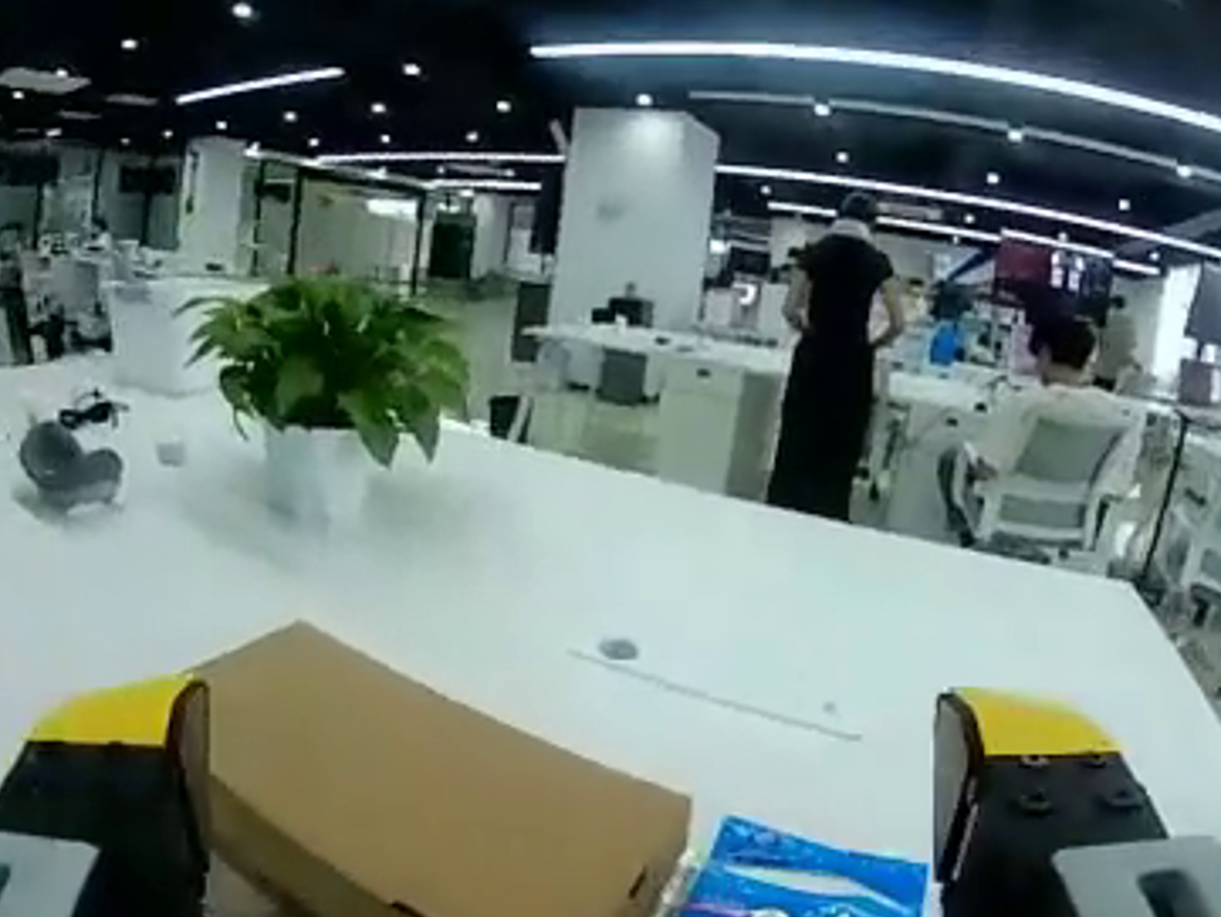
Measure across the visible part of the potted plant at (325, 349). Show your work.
True size ≈ 26.6 cm
Edges: (287, 278), (388, 466)
Size in pixels = √((388 − 287)² + (466 − 278)²) = 213 px
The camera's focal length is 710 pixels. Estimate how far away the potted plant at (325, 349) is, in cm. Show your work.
Depth = focal length × true size / size in pixels = 710 × 26.6 / 213 = 88.7 cm
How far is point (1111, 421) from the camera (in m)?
1.82
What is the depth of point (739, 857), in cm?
31.9
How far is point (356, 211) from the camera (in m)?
5.75
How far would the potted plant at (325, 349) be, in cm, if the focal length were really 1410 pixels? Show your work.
Depth = focal length × true size / size in pixels = 1410 × 26.6 / 213 = 176.1 cm
